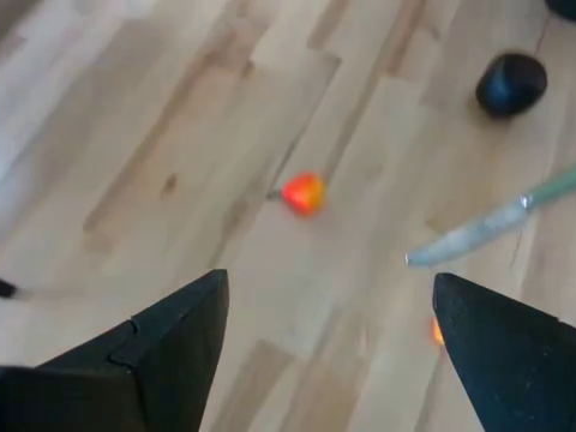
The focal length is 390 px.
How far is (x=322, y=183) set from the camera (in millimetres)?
343

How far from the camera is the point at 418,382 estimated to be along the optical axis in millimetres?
279

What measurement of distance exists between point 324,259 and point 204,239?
10.1 cm

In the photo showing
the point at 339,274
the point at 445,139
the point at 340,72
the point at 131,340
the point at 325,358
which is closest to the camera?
the point at 131,340

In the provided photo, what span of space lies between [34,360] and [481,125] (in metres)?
0.427

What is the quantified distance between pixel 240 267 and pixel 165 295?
0.063 metres

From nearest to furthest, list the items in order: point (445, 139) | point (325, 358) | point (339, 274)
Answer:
1. point (325, 358)
2. point (339, 274)
3. point (445, 139)

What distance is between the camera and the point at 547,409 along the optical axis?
0.210 ft

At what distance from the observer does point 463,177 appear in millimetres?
343

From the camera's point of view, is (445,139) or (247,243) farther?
(445,139)

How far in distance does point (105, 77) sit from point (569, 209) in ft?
1.485

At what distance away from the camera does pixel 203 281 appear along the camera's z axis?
0.099m

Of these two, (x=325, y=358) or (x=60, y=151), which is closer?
(x=325, y=358)

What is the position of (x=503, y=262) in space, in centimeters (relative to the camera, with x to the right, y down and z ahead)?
(17.7, 3.8, 31.3)

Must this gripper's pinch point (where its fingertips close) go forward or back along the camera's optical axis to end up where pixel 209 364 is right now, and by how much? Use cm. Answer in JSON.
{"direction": "back", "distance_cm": 1.8}

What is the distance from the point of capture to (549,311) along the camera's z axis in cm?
29.7

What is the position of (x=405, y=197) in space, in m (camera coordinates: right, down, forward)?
(0.102, -0.016, 0.337)

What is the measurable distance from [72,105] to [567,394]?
1.410ft

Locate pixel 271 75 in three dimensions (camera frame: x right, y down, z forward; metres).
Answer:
(-0.016, -0.141, 0.391)

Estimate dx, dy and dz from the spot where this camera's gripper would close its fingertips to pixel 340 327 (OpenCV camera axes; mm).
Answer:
(27, 65, 186)

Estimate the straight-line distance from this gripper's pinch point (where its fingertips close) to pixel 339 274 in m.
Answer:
0.206

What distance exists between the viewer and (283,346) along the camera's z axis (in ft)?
0.955

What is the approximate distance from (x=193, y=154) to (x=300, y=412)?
233mm

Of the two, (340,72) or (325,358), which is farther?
(340,72)

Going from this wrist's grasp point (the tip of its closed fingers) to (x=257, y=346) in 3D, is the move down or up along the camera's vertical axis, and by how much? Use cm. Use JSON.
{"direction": "down", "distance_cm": 7.8}

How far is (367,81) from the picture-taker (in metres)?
0.387

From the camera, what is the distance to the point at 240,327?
0.297 metres
